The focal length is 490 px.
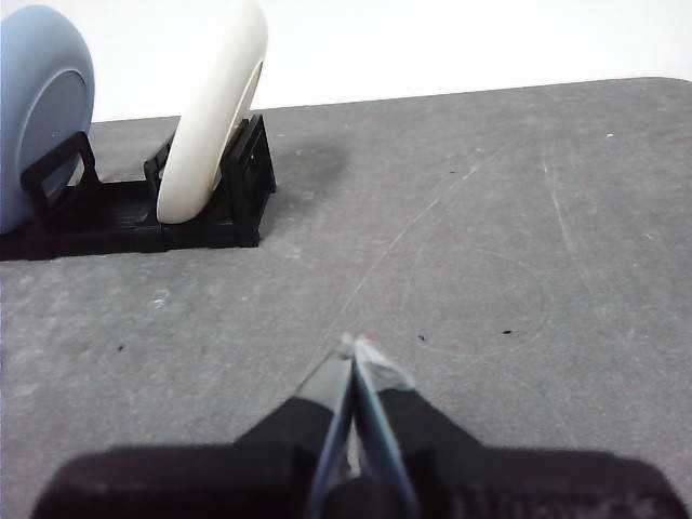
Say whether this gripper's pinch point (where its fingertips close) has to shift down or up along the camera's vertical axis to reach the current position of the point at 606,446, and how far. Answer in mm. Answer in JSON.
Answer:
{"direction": "down", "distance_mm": 64}

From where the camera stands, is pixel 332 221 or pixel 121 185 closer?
pixel 332 221

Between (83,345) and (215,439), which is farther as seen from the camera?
(83,345)

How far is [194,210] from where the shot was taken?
38.4cm

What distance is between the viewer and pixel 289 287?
36.2 cm

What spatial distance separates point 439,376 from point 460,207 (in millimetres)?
205

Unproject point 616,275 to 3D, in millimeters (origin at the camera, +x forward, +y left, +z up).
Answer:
(340, -182, -12)

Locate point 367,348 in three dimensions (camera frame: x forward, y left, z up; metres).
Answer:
(0.130, -0.003, -0.024)

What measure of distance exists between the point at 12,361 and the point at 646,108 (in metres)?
0.703

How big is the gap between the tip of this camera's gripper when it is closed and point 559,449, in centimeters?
15.6

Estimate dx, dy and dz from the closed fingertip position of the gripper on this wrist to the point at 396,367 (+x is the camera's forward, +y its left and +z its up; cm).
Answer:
(15.4, -2.5, -3.8)

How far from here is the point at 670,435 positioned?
0.773 feet

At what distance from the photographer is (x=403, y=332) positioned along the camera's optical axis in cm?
31.1

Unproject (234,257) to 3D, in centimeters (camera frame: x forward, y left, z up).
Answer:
(40.3, 10.0, 0.0)

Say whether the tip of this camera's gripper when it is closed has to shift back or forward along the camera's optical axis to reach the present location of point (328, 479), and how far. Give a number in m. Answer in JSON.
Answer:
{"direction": "back", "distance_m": 0.045}

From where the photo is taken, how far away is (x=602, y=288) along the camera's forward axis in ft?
1.084

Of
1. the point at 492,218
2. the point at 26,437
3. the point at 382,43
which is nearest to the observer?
the point at 26,437

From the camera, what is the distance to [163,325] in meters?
0.337

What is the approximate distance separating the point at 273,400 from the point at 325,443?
0.203 metres

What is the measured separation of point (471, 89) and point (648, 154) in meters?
0.311

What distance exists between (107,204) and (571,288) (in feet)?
1.434

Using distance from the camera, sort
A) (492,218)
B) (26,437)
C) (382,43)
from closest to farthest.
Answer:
1. (26,437)
2. (492,218)
3. (382,43)

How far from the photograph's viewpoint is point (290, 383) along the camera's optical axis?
0.284 m

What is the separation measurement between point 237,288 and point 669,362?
0.283 m

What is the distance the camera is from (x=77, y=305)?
364mm

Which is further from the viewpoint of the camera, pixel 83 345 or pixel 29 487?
pixel 83 345

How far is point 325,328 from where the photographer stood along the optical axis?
0.322 metres
